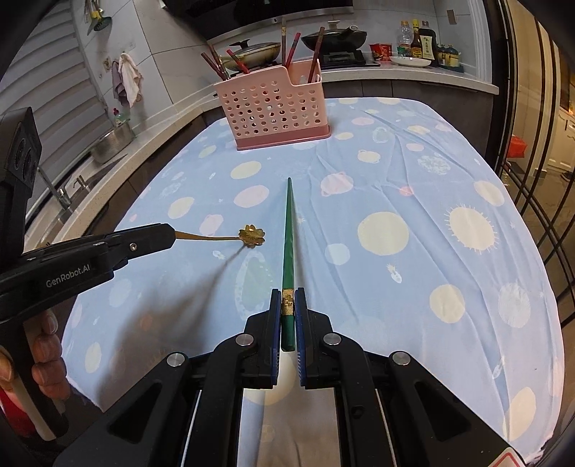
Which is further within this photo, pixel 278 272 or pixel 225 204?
pixel 225 204

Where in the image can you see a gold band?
[288,302]

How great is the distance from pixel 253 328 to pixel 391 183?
0.238m

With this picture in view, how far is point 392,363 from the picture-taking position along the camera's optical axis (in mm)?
62

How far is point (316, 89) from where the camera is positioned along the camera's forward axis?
0.301 meters

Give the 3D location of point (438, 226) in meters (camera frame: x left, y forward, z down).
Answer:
(-0.153, 0.191, -0.016)

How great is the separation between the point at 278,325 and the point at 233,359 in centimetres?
2.9

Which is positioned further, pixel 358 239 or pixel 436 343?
pixel 358 239

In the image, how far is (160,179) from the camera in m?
0.431

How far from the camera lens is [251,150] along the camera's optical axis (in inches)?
15.49

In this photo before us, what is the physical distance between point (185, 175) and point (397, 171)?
0.377 metres

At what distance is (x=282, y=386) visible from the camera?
13.5 centimetres

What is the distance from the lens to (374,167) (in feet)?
0.899

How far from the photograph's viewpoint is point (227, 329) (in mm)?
174

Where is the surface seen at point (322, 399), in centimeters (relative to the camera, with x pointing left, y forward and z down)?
(-2.3, 12.3, 10.7)

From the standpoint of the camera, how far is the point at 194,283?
21.5 cm

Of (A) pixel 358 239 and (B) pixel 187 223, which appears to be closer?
(A) pixel 358 239

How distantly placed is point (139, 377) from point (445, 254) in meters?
0.318
